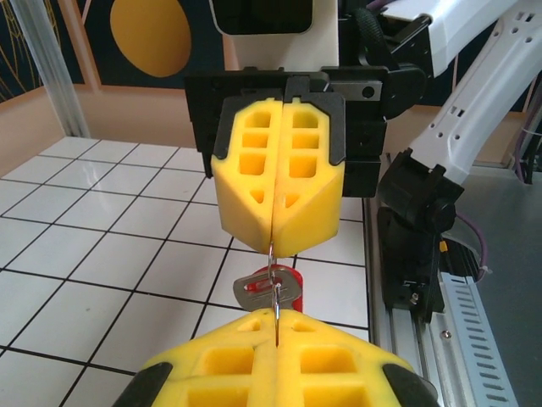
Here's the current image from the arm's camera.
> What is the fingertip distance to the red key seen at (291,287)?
about 1.3 inches
